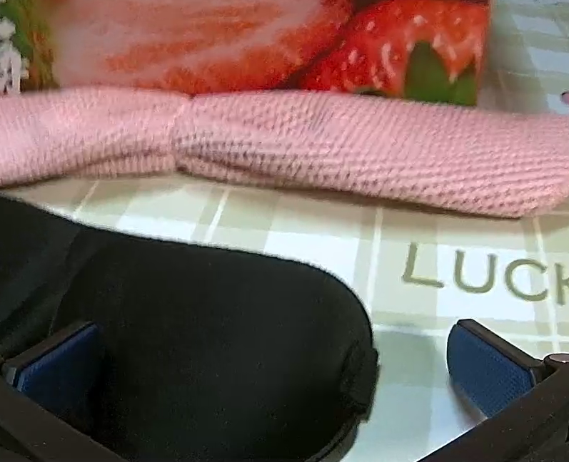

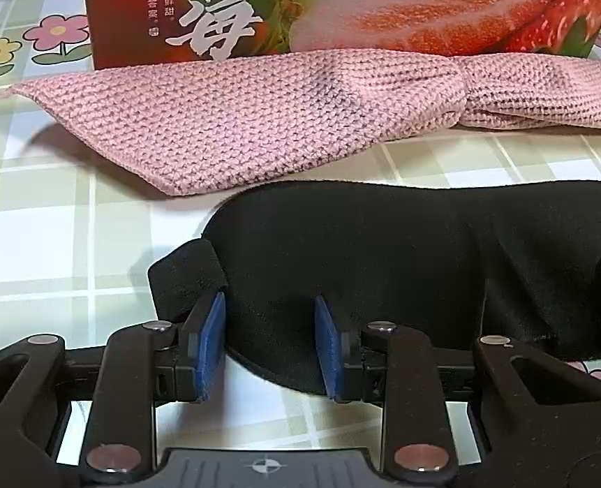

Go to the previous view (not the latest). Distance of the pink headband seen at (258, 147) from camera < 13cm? Nope
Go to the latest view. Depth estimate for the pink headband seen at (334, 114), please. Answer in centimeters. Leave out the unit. 20.3
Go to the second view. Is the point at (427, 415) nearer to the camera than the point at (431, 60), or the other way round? point at (427, 415)
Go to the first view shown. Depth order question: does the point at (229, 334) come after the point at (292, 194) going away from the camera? Nope
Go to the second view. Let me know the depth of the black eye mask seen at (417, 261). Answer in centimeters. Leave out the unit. 17.7
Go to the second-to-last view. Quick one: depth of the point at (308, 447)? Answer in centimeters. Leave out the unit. 13.1
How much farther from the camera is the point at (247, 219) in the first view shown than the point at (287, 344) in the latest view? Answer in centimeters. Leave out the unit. 6.7
